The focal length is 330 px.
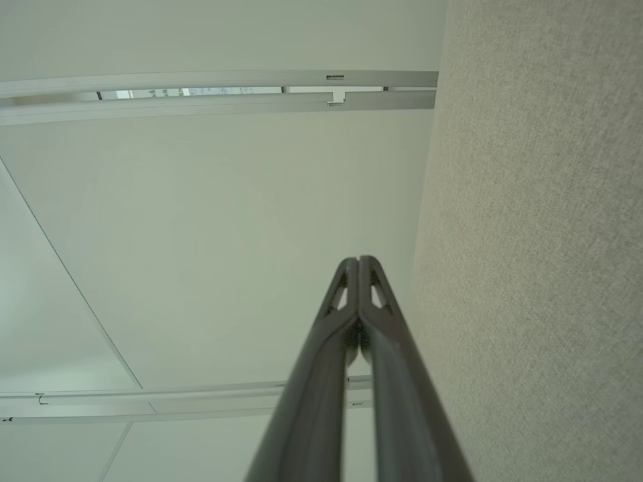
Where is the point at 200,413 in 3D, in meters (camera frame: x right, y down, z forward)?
(-0.456, 0.653, 1.276)

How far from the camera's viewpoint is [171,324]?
1049 mm

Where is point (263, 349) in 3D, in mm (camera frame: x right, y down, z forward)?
(-193, 363, 1124)

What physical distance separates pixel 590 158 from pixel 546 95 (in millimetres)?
52

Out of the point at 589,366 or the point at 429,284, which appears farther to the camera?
the point at 429,284

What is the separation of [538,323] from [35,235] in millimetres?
1101

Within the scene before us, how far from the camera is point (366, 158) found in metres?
0.761

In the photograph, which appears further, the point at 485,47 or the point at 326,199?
the point at 326,199

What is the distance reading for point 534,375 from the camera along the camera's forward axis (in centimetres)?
20.6

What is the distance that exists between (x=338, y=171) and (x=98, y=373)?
3.588 feet

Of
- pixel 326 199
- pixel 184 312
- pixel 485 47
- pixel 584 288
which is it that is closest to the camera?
pixel 584 288

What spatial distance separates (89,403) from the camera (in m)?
1.241

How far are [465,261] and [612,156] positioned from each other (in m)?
0.172

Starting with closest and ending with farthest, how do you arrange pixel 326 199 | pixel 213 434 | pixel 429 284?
pixel 429 284 → pixel 326 199 → pixel 213 434

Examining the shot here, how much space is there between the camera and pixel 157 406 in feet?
4.110

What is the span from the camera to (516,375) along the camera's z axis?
0.740ft

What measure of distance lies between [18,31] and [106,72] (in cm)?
16.5

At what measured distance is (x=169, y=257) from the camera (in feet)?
2.993

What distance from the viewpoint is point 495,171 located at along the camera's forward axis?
23.7 centimetres

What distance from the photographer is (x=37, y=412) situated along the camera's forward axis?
1.272 meters

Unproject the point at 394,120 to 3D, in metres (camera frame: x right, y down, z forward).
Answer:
(0.162, -0.266, 0.714)

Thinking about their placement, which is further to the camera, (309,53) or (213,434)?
(213,434)

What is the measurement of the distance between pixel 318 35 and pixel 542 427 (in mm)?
690
